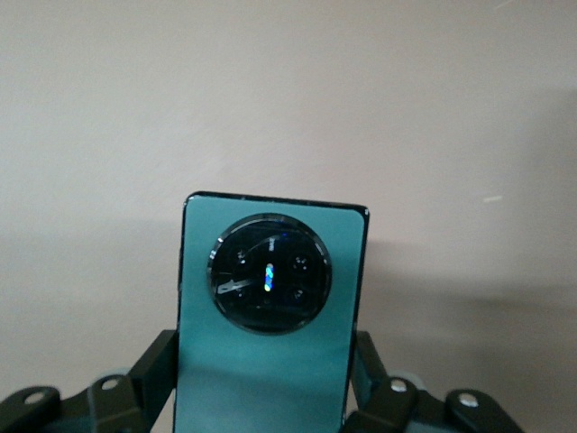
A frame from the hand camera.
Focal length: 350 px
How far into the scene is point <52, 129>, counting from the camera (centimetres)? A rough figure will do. 26 cm
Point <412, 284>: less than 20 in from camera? yes
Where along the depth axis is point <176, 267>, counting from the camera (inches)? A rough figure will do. 10 in
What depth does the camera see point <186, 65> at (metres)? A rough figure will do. 0.25 m
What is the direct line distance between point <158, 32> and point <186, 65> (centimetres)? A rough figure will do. 3 cm
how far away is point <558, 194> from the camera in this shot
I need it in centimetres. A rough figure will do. 24 cm
